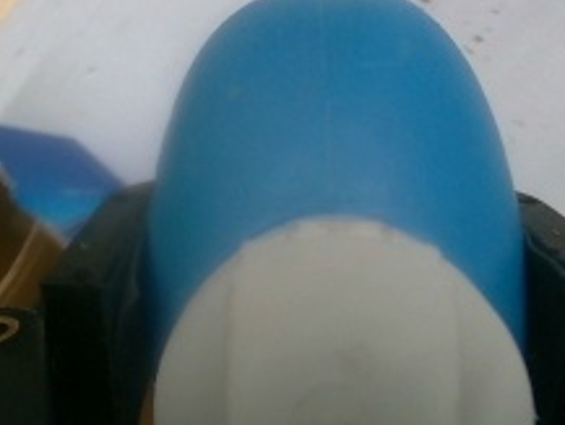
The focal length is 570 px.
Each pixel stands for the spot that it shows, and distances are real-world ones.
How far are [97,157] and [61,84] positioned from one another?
0.07 metres

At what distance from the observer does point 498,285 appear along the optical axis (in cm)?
8.2

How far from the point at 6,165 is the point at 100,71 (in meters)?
0.16

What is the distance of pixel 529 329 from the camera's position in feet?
0.29

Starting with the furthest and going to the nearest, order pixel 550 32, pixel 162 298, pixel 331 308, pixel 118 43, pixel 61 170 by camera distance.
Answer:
1. pixel 118 43
2. pixel 550 32
3. pixel 61 170
4. pixel 162 298
5. pixel 331 308

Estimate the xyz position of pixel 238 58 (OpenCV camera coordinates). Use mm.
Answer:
(-7, -24, 88)

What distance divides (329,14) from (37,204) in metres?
0.26

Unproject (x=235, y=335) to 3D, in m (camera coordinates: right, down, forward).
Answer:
(-0.005, 0.013, 0.062)

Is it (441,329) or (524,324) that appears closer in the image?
(441,329)

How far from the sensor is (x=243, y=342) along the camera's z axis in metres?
0.06

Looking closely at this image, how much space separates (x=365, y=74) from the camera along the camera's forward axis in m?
0.08

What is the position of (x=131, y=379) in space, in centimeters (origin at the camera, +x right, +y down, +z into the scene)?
(-2.2, 2.4, 8.2)

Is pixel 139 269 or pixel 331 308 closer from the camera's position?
pixel 331 308

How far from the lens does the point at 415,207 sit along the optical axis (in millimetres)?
74

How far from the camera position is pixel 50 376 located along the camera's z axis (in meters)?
0.07

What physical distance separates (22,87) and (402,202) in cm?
47.5

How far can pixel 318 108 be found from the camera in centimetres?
7.9

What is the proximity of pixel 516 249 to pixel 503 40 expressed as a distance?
372 millimetres

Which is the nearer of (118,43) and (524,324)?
(524,324)

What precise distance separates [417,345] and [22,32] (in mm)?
500

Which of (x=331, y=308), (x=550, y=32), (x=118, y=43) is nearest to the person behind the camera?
(x=331, y=308)

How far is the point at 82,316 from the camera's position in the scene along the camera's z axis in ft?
0.24

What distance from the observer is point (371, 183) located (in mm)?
74
